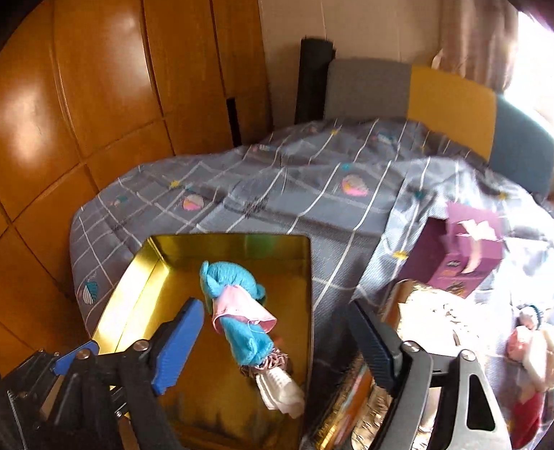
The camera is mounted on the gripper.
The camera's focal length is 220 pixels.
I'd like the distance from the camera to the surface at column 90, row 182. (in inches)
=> Maybe 23.9 in.
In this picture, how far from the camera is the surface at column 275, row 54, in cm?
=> The camera is 108.4 cm from the surface at column 275, row 54.
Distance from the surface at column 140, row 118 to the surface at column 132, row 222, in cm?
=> About 52.1 cm.
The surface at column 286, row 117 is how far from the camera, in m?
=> Depth: 1.327 m.
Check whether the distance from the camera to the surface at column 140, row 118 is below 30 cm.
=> No
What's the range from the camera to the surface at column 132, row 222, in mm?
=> Estimated at 477 mm.
